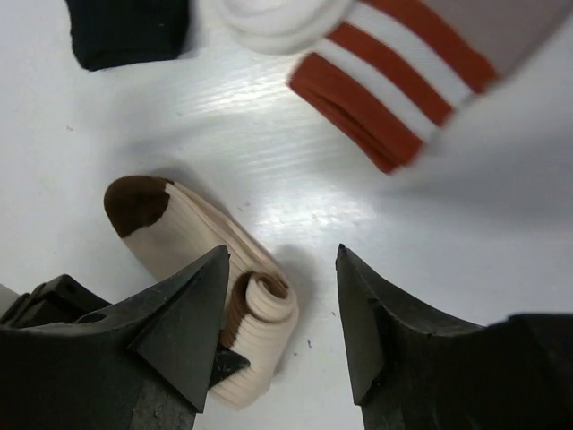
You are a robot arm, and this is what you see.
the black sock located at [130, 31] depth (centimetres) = 18.6
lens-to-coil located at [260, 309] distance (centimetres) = 20.1
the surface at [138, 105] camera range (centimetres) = 21.9
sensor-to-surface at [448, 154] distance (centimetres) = 16.2
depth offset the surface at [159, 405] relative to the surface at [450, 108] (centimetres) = -7.0
